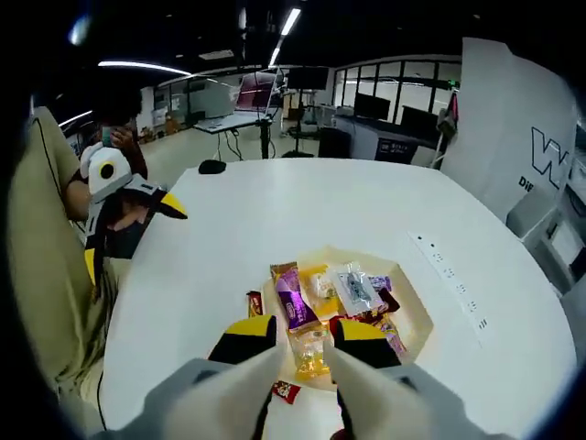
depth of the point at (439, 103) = 212.6 cm
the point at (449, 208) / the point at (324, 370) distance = 59.7 cm
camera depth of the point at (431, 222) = 41.3 cm
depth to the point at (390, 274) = 26.1 cm
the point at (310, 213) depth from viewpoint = 40.3 cm
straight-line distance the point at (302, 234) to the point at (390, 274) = 16.8 cm
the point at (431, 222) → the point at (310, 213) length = 31.3 cm
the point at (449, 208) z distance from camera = 48.5 cm
